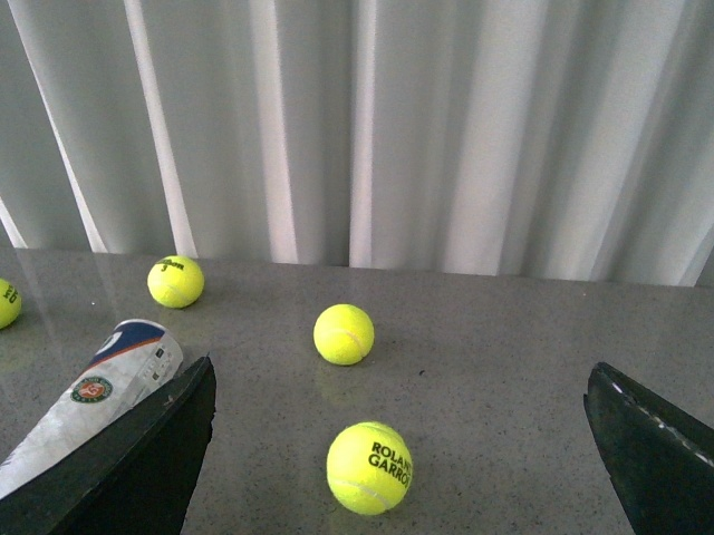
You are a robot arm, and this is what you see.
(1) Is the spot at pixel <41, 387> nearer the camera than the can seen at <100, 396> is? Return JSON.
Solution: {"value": false}
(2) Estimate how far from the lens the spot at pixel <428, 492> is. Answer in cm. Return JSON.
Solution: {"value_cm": 37.6}
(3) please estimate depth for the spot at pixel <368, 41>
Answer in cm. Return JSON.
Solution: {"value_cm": 53.1}
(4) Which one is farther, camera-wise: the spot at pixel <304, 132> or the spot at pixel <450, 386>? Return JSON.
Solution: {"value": "spot at pixel <304, 132>"}
